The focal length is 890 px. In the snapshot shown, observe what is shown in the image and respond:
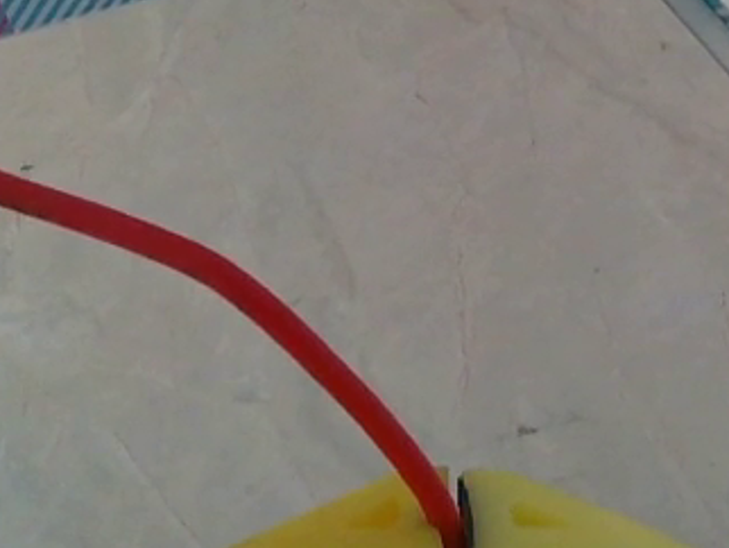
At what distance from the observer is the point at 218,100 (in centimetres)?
45.7

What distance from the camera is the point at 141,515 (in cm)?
34.8

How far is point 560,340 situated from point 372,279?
86mm

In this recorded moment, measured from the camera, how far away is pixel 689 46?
1.507ft

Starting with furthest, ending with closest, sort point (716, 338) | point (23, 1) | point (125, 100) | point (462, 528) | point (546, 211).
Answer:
point (23, 1) → point (125, 100) → point (546, 211) → point (716, 338) → point (462, 528)

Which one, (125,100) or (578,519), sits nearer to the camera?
(578,519)

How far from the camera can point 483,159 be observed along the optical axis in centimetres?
42.7

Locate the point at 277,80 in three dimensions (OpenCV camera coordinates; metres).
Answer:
(-0.045, -0.102, 0.463)

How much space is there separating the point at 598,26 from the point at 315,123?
167mm

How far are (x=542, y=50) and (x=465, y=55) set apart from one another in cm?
4.2

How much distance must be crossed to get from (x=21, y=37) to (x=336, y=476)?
0.304m

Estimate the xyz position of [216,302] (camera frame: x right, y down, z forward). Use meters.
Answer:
(-0.063, 0.011, 0.394)

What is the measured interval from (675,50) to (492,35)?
0.327 ft

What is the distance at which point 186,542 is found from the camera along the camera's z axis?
0.342m

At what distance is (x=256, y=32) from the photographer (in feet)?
1.585

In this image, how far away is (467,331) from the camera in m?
0.378

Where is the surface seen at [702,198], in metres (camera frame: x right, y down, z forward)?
(0.160, -0.036, 0.406)

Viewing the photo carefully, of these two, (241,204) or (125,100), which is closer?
(241,204)

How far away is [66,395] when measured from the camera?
376 mm

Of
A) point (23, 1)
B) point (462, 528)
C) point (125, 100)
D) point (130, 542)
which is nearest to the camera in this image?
point (462, 528)

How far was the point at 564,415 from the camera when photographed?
0.355 m

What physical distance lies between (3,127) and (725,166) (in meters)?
0.358

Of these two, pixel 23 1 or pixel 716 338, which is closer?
pixel 716 338
